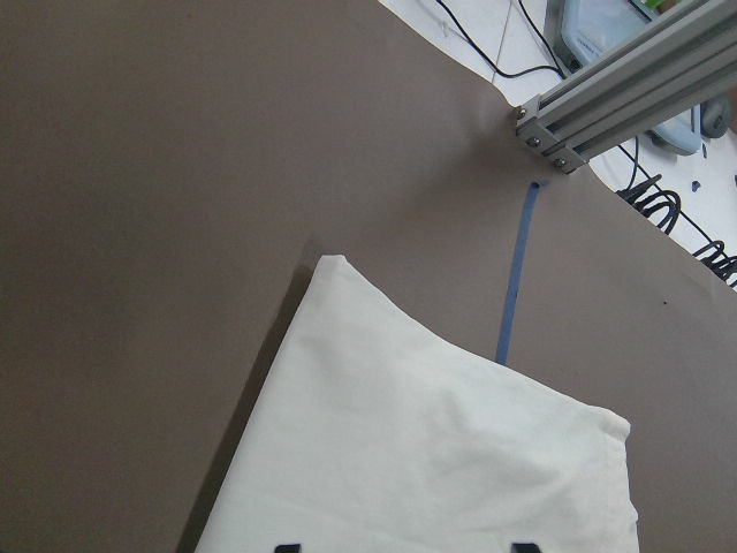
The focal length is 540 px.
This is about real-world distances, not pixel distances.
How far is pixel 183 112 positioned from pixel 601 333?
35.3 centimetres

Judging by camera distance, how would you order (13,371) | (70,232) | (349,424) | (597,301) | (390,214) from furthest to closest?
(597,301) → (390,214) → (349,424) → (70,232) → (13,371)

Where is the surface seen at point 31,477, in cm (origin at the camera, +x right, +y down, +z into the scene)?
(-13.7, 8.0, 21.6)

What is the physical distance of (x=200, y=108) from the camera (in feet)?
0.984

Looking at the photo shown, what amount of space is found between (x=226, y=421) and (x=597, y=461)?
11.04 inches

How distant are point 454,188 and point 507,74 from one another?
1.082 feet

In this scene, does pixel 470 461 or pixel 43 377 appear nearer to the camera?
pixel 43 377

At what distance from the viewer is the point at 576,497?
375 mm

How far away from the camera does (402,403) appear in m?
0.319

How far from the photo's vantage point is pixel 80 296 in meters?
0.243

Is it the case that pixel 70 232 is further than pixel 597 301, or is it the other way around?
pixel 597 301

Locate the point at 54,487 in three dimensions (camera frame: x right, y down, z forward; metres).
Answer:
(-0.129, 0.085, 0.219)

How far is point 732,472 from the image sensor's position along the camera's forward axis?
0.490 metres

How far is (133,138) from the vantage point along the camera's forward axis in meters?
0.275

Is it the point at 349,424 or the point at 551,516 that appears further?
the point at 551,516

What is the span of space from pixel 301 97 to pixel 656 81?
9.46 inches

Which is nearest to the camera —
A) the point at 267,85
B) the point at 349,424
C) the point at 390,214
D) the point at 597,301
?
the point at 349,424

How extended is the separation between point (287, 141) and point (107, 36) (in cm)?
10.8

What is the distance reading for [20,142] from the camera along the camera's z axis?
0.807 feet

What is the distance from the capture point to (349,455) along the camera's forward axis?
0.957 feet

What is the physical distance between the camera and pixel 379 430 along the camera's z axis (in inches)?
12.02

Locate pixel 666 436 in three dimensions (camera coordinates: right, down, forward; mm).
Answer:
(250, 132, 450)

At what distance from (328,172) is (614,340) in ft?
0.920
